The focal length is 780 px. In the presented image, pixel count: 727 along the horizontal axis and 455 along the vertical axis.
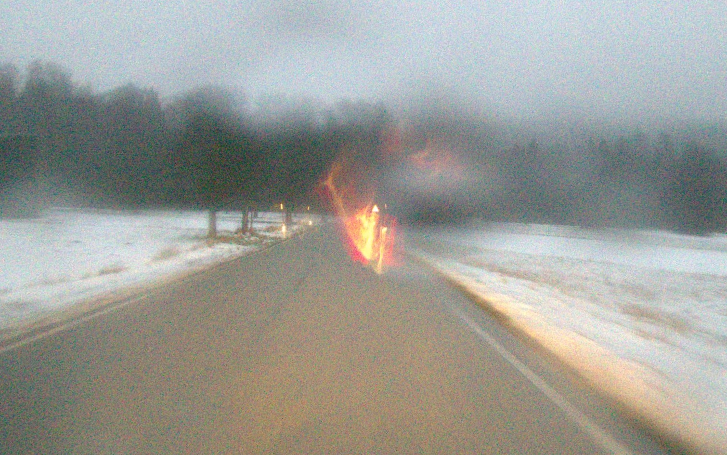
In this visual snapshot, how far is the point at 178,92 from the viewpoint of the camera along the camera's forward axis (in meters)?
40.9

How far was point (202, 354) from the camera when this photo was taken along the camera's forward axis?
883cm

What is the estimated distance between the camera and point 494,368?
8084mm

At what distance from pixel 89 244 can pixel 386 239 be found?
74.8ft

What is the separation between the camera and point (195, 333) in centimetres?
1015

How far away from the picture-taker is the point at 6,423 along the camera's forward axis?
5890 mm

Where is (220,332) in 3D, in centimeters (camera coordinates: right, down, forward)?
(-189, 132, 1032)

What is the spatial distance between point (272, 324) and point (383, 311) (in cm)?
226

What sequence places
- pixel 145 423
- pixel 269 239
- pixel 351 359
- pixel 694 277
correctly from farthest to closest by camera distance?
pixel 269 239, pixel 694 277, pixel 351 359, pixel 145 423

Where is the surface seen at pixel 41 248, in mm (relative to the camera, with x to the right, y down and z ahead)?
(-12602, 785, 30570)

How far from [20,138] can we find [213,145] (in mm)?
28208

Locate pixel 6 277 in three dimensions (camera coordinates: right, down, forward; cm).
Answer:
(-895, 119, 1955)

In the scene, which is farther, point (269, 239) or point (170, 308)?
point (269, 239)

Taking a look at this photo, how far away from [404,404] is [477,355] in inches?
86.4

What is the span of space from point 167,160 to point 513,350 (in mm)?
34315

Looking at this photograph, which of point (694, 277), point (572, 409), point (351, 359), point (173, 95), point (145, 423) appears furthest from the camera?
point (173, 95)

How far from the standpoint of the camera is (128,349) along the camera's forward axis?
929 centimetres

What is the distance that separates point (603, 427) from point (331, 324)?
19.0ft

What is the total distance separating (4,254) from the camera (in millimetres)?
26788

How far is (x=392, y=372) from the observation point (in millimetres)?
7819

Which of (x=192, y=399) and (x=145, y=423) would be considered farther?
(x=192, y=399)

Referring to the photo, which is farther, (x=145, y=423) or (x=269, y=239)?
(x=269, y=239)

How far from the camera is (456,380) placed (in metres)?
7.54
